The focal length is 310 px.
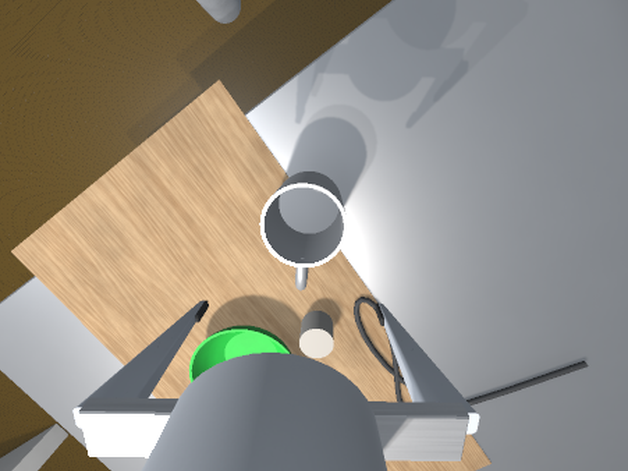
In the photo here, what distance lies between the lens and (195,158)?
1.033ft

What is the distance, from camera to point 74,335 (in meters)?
0.388

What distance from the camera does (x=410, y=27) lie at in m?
0.274

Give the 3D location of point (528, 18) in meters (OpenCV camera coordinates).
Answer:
(0.189, -0.191, 0.269)

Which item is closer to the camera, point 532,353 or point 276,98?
point 276,98

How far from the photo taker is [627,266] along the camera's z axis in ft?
1.102

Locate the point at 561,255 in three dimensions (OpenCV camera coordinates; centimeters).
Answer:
(26.5, 2.2, 33.5)

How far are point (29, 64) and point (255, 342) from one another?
3.475 ft

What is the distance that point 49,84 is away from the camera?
867mm

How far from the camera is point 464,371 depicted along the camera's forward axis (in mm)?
384

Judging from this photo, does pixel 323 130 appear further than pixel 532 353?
No

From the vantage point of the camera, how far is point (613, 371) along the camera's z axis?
14.81 inches

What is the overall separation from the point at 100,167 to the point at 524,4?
3.501 ft

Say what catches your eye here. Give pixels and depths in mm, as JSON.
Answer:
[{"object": "cylinder", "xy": [316, 335], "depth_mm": 332}, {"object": "mug", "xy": [304, 223], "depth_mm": 328}]

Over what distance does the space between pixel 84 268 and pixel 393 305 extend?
1.174ft

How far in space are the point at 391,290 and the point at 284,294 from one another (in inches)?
4.80

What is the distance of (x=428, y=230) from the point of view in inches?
13.04
